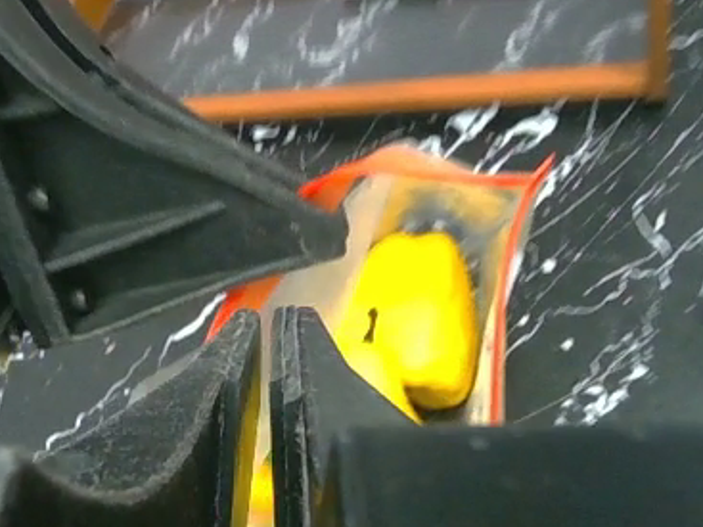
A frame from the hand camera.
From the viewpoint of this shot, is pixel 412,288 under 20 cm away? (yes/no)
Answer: No.
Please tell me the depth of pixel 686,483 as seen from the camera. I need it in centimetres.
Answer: Approximately 3.4 cm.
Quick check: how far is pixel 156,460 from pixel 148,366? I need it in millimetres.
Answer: Approximately 425 mm.
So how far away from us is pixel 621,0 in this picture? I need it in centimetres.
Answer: Approximately 50.9 cm.
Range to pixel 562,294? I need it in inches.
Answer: Approximately 16.6 in.
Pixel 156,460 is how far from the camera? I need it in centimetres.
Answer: Approximately 7.3 cm.
